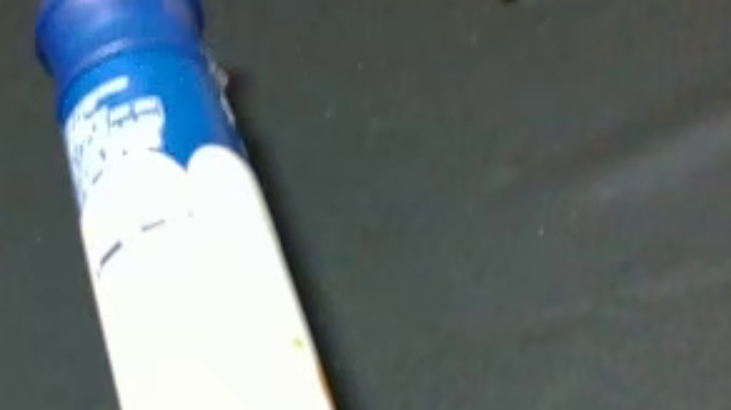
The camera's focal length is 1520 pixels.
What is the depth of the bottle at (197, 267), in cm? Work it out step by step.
Physical size ~ 4.9 cm
Opposite edges: (94, 294), (281, 247)
Size in the image = sqrt((281 - 94)**2 + (294 - 247)**2) = 193 px
Depth = focal length * physical size / size in the image = 1520 * 4.9 / 193 = 38.6 cm
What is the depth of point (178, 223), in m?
0.379
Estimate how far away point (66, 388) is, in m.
0.403
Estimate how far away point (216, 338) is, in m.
0.365
